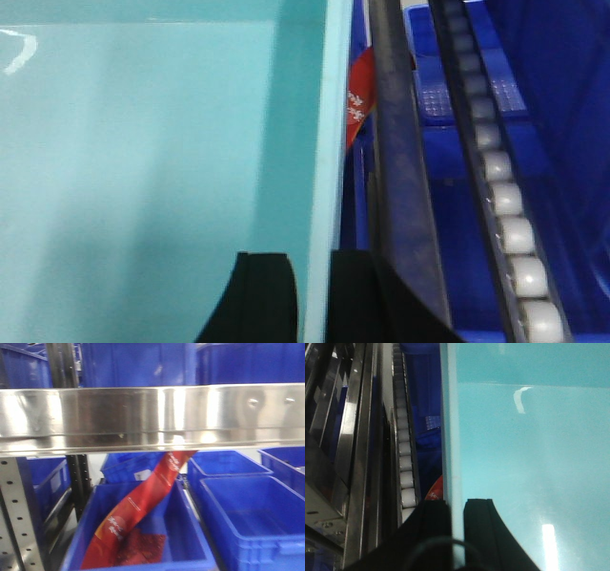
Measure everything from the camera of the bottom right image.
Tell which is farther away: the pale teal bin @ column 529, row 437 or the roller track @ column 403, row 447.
the roller track
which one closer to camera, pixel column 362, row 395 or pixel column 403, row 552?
pixel column 403, row 552
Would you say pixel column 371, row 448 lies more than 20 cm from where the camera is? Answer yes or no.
yes
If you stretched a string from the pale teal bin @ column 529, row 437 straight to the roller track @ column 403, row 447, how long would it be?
30.0 cm
